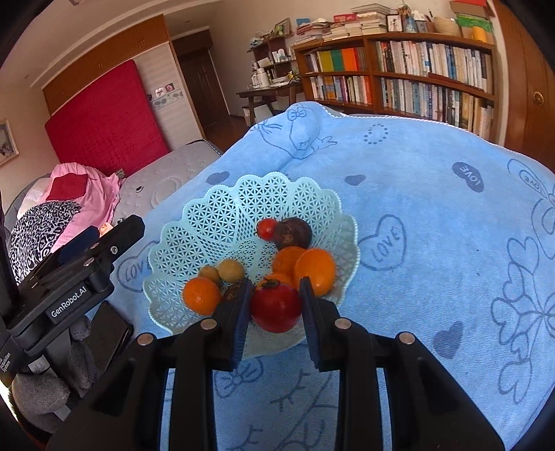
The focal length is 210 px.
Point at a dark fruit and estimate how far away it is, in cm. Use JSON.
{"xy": [291, 230], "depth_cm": 21.9}
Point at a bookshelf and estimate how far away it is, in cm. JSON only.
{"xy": [426, 83], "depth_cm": 74.4}
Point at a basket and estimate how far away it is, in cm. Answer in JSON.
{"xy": [216, 227], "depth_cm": 27.0}
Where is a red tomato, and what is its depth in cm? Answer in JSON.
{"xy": [276, 307], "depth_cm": 10.5}
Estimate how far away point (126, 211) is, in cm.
129.4
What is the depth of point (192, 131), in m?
3.104
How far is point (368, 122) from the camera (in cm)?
40.3
